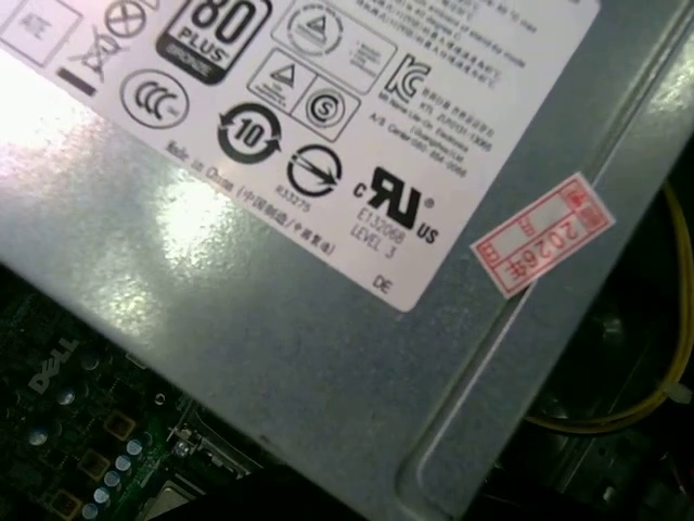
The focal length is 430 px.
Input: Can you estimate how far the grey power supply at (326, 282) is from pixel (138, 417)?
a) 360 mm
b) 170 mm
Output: b) 170 mm
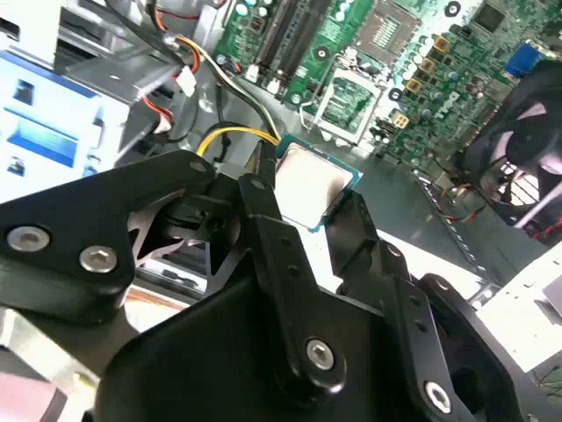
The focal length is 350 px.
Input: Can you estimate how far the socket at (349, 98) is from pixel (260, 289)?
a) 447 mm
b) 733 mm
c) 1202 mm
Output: c) 1202 mm
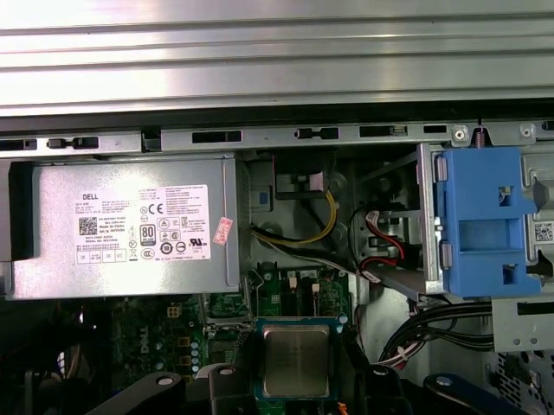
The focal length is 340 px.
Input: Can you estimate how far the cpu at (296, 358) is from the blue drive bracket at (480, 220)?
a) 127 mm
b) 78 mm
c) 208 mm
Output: a) 127 mm
